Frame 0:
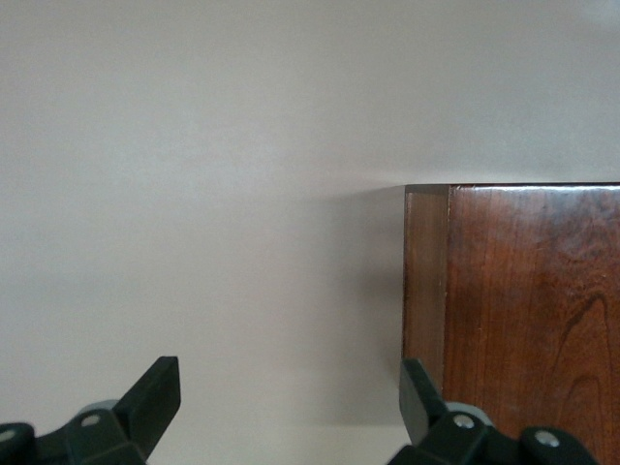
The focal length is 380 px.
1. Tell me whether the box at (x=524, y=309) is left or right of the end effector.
Right.
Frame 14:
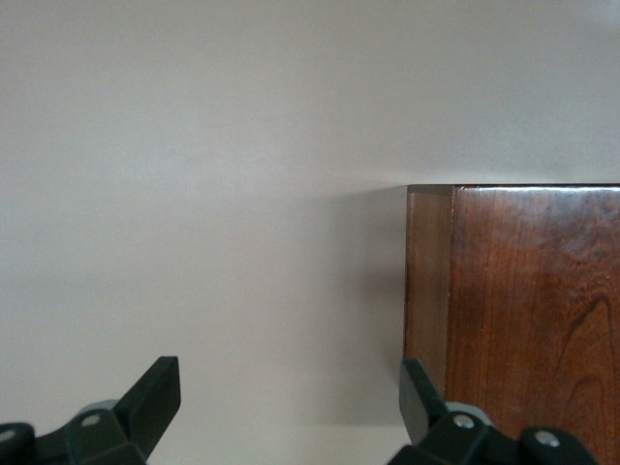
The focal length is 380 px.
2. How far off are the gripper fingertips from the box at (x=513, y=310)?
0.314 m.
